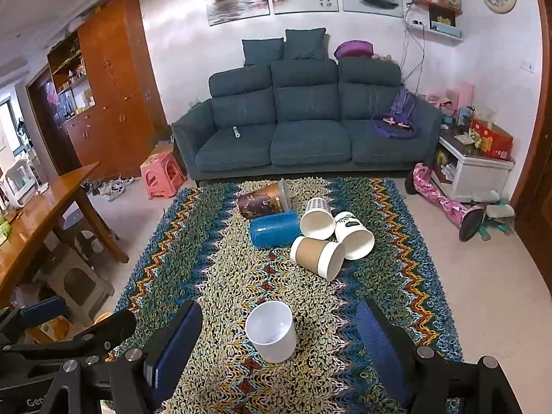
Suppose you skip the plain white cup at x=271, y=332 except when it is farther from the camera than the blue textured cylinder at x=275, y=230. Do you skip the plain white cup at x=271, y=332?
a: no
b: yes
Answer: b
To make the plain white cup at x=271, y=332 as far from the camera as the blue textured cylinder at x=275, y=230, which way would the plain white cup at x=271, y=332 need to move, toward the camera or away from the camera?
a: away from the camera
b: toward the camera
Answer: a
